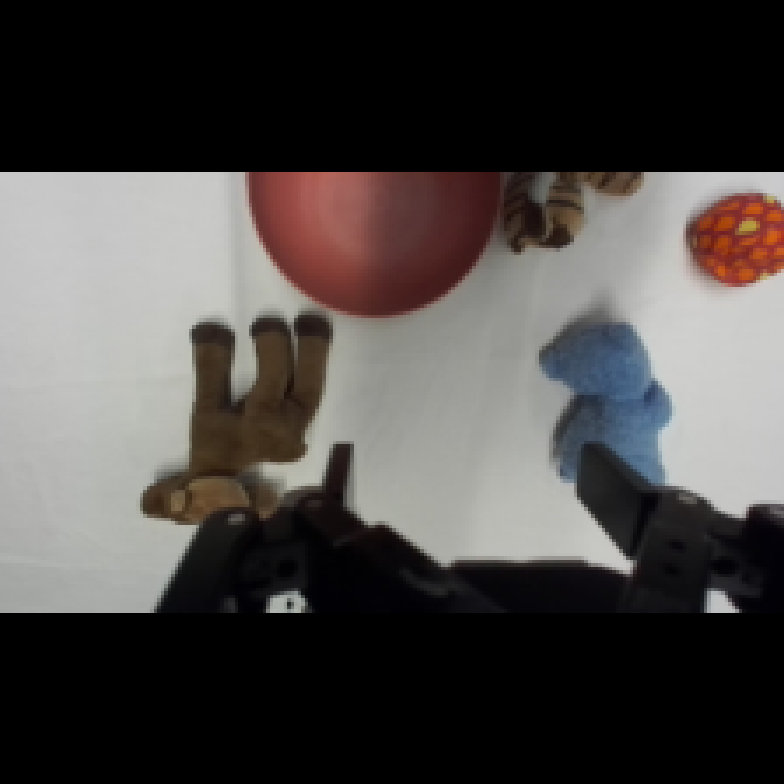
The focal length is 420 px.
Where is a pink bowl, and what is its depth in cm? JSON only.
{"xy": [358, 243], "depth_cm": 35.8}
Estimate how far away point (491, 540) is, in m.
0.46
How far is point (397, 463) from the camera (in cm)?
42.9
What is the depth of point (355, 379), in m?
0.40
